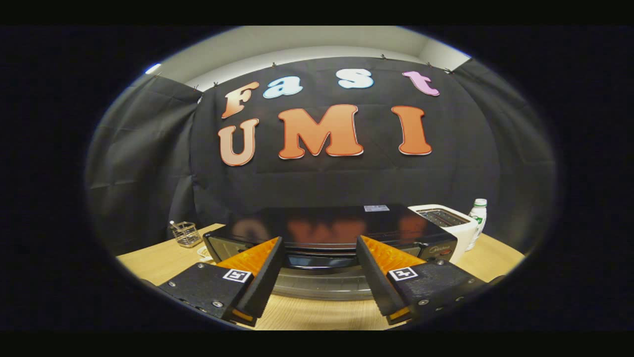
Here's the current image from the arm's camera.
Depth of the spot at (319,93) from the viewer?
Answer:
about 74 cm
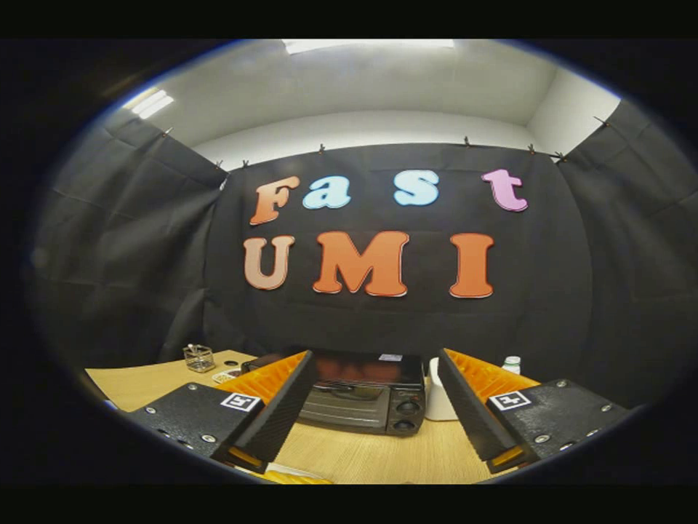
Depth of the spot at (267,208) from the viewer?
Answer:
about 112 cm
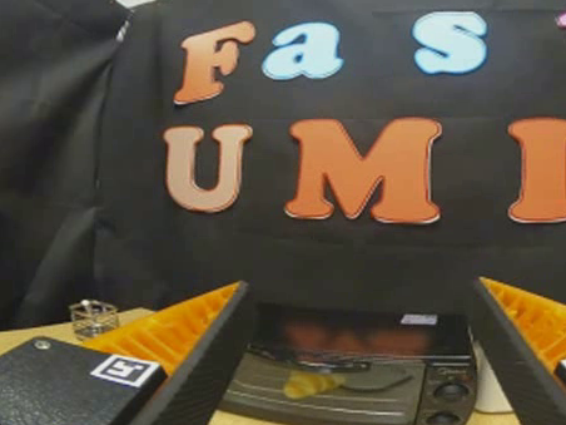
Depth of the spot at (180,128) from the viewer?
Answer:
about 115 cm
